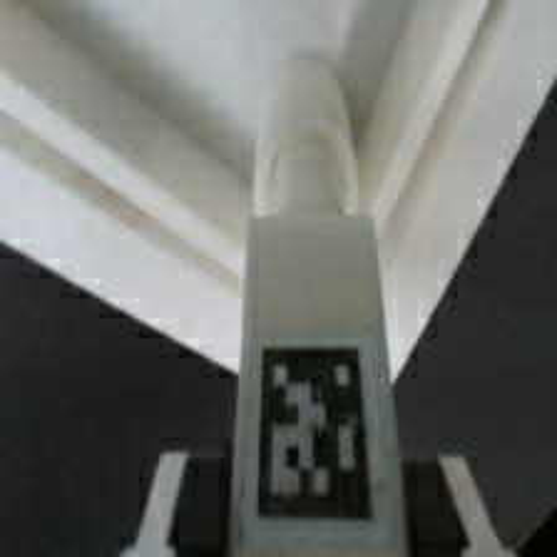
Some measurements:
<question>The spot at (371,75) nearer to the lens than the spot at (525,272)?</question>
<answer>yes</answer>
<question>So how much further back is the spot at (78,292) than the spot at (423,172), then?</question>
<answer>0.047 m</answer>
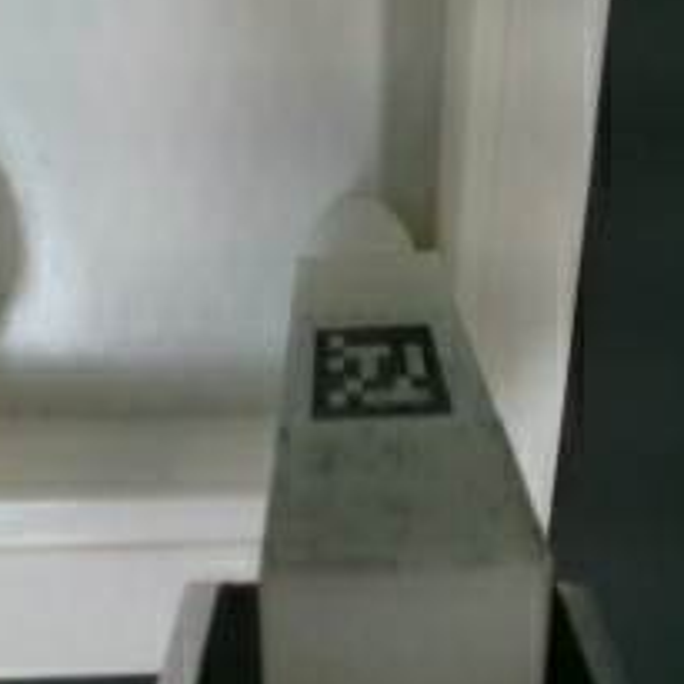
<question>So how much further back is the spot at (81,335) than the spot at (321,368), then?</question>
<answer>0.060 m</answer>
